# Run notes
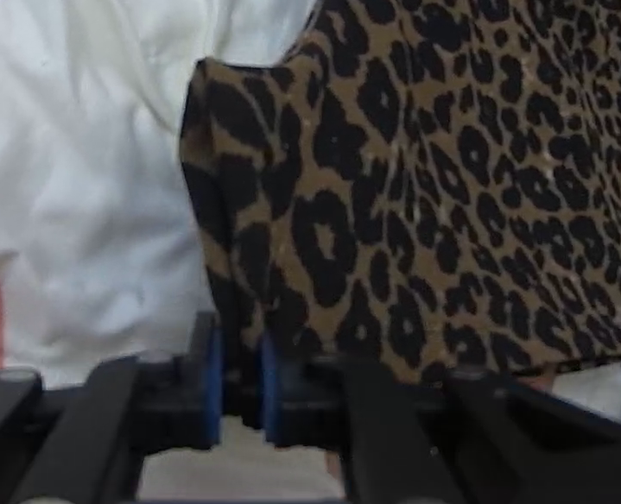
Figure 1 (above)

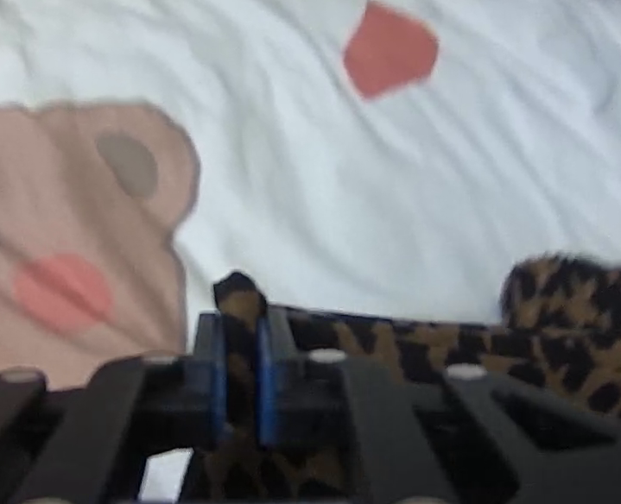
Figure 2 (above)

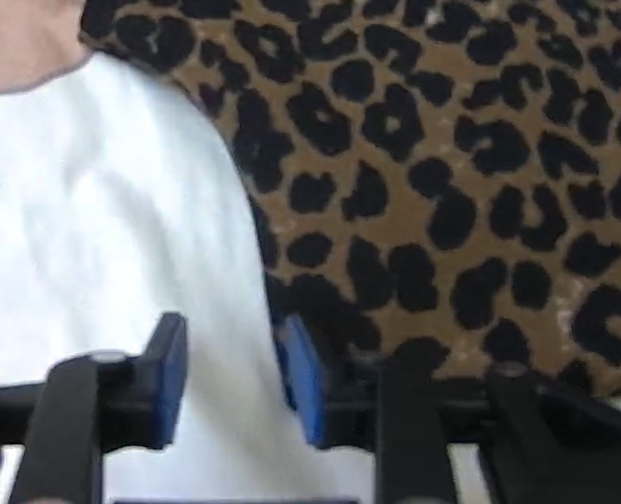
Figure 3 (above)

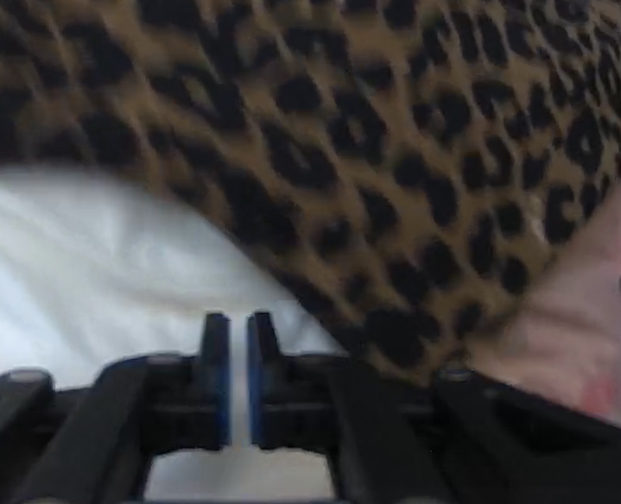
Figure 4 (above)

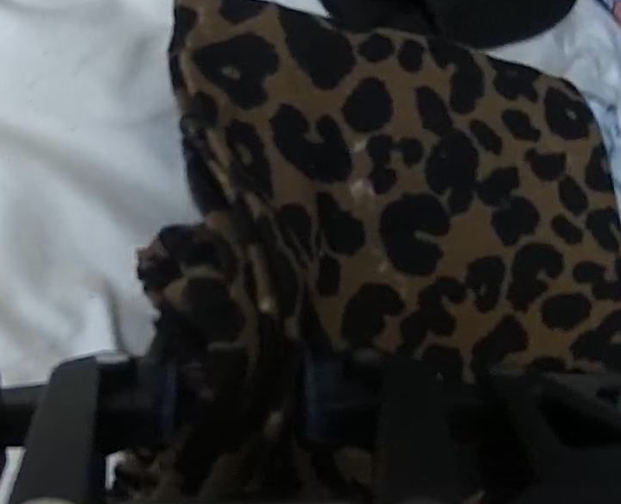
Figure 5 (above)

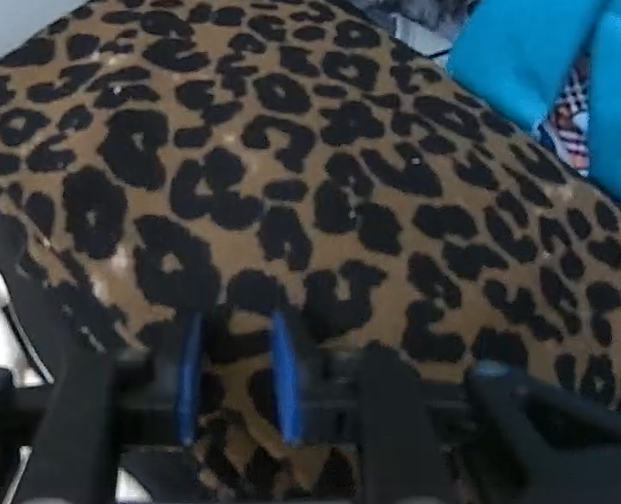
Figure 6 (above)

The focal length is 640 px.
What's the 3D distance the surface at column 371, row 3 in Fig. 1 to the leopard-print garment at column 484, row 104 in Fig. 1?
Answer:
Straight line: 9.0 cm.
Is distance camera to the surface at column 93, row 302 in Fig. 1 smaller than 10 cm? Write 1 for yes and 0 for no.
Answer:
0
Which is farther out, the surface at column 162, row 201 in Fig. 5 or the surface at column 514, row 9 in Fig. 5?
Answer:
The surface at column 514, row 9 in Fig. 5.
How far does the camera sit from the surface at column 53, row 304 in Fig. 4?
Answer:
It's about 16.4 cm away.
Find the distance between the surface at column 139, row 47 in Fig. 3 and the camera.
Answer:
About 21.8 cm.
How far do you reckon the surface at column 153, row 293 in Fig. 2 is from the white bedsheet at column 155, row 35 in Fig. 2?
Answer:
Looks like 14.2 cm.
